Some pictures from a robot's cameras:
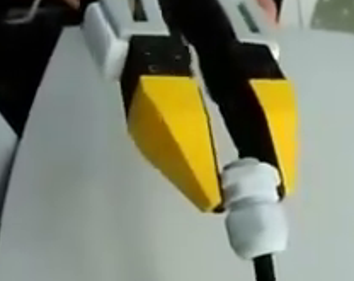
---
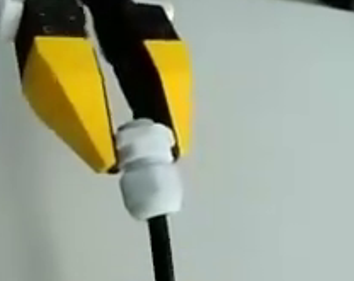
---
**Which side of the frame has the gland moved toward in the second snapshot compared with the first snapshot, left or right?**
Left

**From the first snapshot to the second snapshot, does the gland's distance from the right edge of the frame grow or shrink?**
Grow

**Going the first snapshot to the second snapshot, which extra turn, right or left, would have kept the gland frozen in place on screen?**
Left

